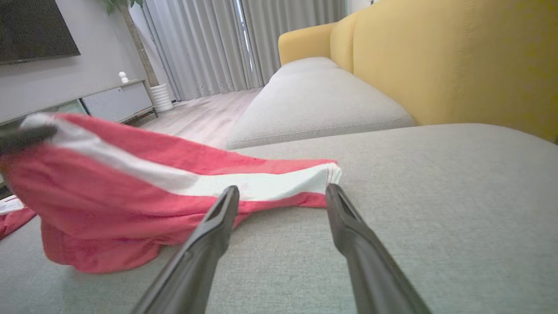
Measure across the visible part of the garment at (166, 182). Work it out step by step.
True span ≈ 13.3 cm
Opposite edges: (153, 258), (175, 136)
Apparent span = √((175 - 153)² + (258 - 136)²) = 124 px
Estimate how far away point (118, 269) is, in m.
0.209
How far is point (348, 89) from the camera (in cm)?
81.7
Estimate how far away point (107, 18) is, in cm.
251.8
